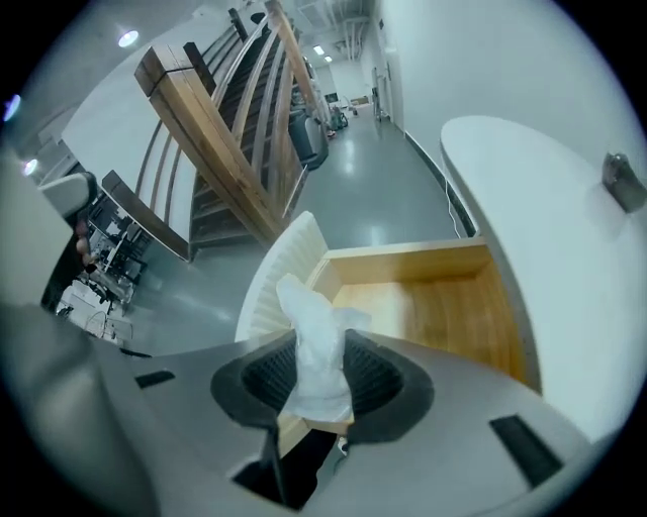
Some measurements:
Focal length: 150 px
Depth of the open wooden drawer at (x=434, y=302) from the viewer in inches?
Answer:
about 8.5 inches
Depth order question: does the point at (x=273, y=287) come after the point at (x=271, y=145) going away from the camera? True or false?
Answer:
false
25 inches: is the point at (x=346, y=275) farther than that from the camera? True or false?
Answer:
false
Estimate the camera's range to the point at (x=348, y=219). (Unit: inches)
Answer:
about 44.0 inches
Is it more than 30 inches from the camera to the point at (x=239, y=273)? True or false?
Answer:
true
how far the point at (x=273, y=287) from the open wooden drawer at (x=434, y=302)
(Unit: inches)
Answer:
about 9.6 inches
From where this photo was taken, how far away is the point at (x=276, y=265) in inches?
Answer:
about 6.1 inches
